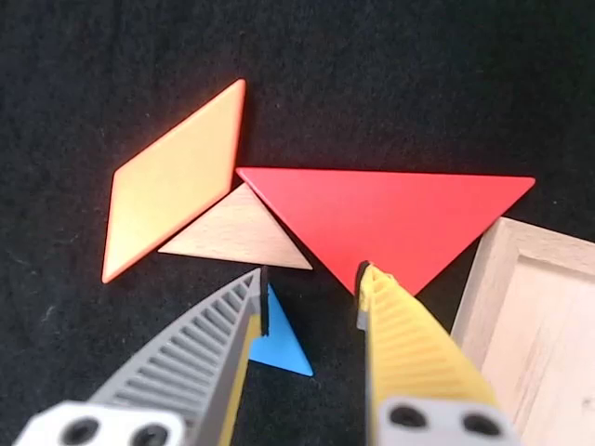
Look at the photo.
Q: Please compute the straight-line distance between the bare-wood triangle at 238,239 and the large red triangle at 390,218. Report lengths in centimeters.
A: Around 4.8 cm
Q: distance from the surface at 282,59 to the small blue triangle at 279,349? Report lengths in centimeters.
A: Around 9.2 cm
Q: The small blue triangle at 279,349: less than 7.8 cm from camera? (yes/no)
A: No
